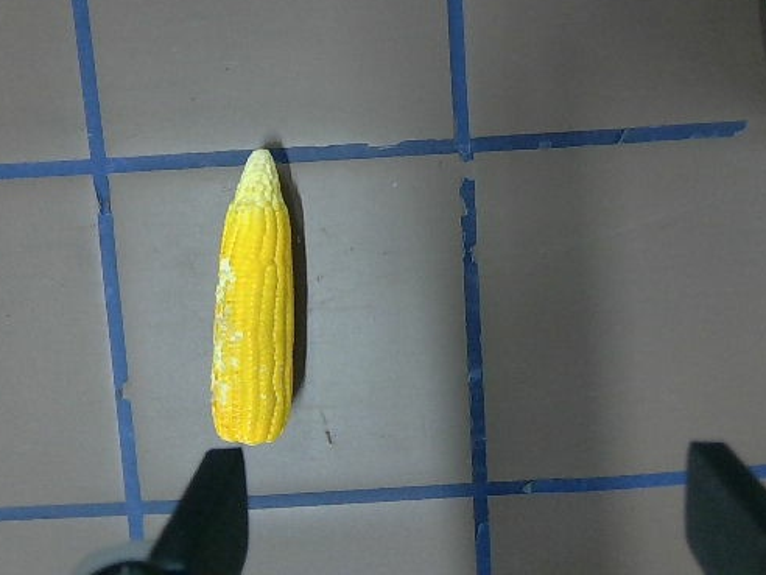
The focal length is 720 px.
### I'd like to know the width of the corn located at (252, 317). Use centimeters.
about 4.7 cm

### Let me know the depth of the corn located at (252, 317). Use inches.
about 17.4 in

